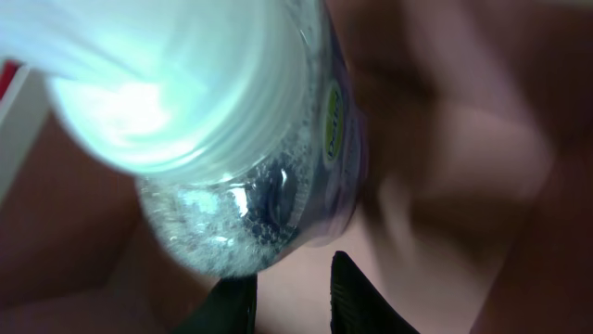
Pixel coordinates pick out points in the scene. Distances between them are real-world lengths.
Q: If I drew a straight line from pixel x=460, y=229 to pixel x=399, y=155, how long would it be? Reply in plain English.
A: Just about 4.5 cm.
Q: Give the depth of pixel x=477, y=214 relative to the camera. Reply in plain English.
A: That's 13.9 cm.
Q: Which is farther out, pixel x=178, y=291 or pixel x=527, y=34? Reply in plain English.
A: Pixel x=178, y=291 lies farther out.
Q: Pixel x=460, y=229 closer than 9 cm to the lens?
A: No
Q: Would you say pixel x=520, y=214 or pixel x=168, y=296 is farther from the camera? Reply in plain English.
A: Pixel x=168, y=296 is further.
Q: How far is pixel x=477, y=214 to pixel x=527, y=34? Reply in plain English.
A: 9.3 cm
